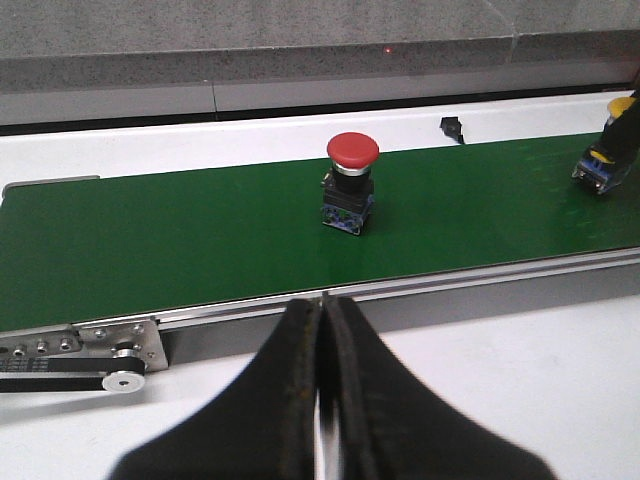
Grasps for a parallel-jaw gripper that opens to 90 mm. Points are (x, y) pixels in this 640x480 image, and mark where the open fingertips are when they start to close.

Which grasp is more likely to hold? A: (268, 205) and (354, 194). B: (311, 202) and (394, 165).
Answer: B

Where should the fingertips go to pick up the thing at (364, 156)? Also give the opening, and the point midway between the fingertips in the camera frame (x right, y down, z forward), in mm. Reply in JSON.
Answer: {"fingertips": [[311, 175], [389, 182]], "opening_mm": 57, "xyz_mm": [22, -28, 358]}

